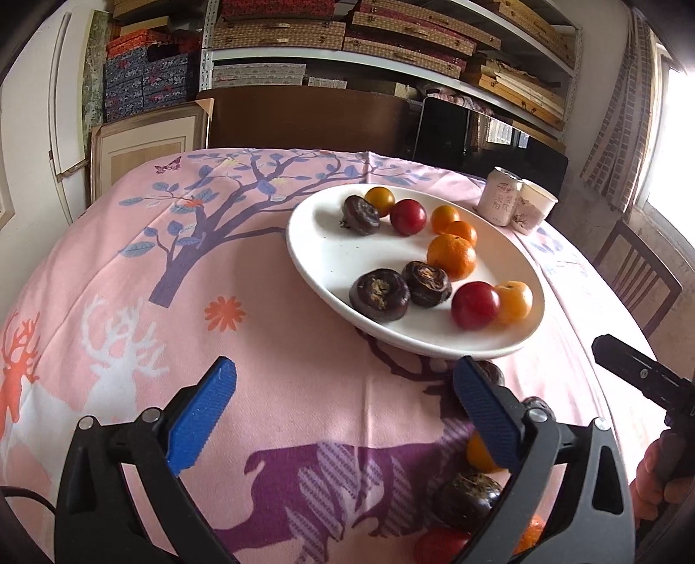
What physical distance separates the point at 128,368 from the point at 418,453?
0.193m

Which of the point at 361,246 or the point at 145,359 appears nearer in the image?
the point at 145,359

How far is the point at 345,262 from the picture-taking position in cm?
23.7

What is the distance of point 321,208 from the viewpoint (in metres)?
0.270

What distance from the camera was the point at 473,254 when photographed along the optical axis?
0.718 feet

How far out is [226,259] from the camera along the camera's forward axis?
0.225m

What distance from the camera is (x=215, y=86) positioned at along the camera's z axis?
31.18 inches

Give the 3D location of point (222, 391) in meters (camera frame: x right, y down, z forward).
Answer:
(-0.049, 0.044, 0.095)

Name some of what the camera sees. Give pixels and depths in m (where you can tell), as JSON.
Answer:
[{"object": "pink printed cloth", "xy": [130, 282], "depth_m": 0.182}, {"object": "paper cup", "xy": [534, 212], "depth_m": 0.349}, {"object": "drink can", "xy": [502, 201], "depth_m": 0.360}, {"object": "wooden chair", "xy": [634, 277]}, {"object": "white plate", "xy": [330, 256], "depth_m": 0.239}]

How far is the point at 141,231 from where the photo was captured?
236mm

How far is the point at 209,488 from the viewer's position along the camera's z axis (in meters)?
0.095

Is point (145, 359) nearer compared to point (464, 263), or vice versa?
point (145, 359)

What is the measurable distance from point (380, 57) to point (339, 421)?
3.958 ft

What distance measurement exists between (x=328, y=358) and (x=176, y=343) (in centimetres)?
10.7

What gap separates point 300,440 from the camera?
0.418 ft

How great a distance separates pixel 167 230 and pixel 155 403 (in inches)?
7.85

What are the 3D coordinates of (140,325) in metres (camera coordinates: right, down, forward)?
(-0.154, 0.030, 0.157)

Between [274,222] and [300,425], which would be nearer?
[300,425]
